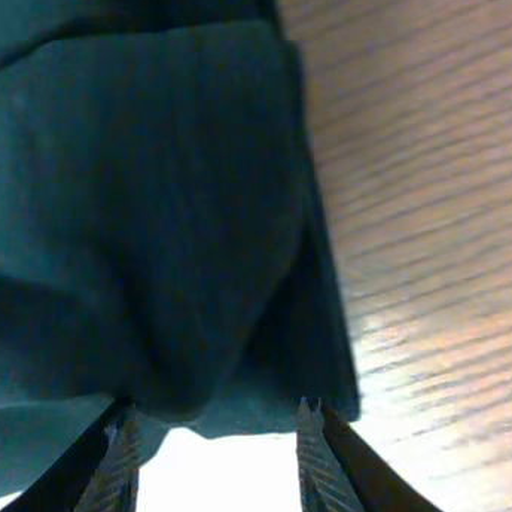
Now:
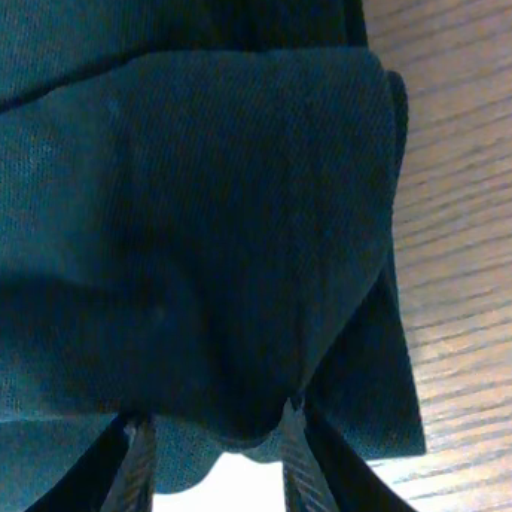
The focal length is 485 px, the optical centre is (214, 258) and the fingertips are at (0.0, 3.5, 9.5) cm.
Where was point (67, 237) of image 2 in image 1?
out of view
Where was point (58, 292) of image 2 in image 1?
out of view
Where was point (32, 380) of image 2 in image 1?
out of view
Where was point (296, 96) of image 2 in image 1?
[190, 75]
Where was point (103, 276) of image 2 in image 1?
[30, 262]
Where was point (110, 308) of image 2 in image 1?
[40, 299]
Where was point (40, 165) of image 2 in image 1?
out of view
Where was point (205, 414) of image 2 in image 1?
[145, 395]
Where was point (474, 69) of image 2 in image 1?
[392, 32]
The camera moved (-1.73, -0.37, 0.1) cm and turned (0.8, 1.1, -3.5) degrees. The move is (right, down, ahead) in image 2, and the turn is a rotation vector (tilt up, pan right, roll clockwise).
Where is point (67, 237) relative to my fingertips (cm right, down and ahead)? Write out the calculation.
Match in image 1: out of view, so can't triangulate
Depth ≈ 10.0 cm
Right of the camera = (x - centre x) × depth / focal length = (67 - 214) × 10.0 / 485 = -3.0 cm
Down from the camera = (y - centre y) × depth / focal length = (237 - 258) × 10.0 / 485 = -0.4 cm
From the fingertips = (right, down, depth) - fingertips = (-3.0, -0.4, 10.0) - (0.0, 3.5, 9.5) = (-3.0, -3.9, 0.5) cm
Is that point where the fingertips would close? no
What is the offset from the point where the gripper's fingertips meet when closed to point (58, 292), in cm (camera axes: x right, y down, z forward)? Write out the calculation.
Match in image 1: out of view, so can't triangulate
Depth ≈ 10.3 cm
Right of the camera = (x - centre x) × depth / focal length = (58 - 214) × 10.3 / 485 = -3.3 cm
Down from the camera = (y - centre y) × depth / focal length = (292 - 258) × 10.3 / 485 = 0.7 cm
From the fingertips = (right, down, depth) - fingertips = (-3.3, 0.7, 10.3) - (0.0, 3.5, 9.5) = (-3.3, -2.8, 0.8) cm
Is that point where the fingertips would close? no
